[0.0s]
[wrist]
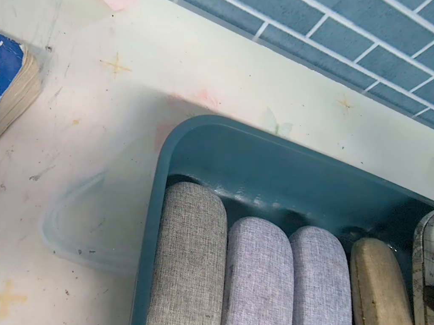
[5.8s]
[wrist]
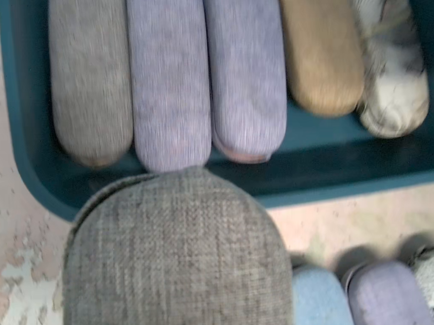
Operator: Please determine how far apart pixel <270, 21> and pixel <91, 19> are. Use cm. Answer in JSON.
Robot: {"answer_cm": 13.8}
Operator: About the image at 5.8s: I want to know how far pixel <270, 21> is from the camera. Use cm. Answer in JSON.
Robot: {"answer_cm": 25.1}
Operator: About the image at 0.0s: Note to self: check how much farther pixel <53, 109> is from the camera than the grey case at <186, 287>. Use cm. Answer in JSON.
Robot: {"answer_cm": 4.5}
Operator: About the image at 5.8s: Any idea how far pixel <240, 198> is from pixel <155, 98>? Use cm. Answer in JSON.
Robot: {"answer_cm": 16.1}
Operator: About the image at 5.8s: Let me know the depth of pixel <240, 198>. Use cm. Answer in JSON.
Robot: {"answer_cm": 6.8}
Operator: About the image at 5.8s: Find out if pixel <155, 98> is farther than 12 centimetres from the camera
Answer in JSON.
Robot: {"answer": true}
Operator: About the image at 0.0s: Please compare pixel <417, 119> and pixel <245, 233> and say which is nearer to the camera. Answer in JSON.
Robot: {"answer": "pixel <245, 233>"}
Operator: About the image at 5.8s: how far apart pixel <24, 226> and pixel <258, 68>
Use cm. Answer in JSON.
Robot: {"answer_cm": 21.5}
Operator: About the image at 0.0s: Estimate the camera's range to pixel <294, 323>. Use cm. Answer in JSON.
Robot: {"answer_cm": 22.3}
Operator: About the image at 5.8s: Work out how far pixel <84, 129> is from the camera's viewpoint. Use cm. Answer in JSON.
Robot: {"answer_cm": 19.5}
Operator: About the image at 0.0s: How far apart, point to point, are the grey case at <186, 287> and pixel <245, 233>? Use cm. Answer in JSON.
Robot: {"answer_cm": 6.5}
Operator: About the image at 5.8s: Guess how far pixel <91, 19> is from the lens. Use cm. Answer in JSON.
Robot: {"answer_cm": 21.8}
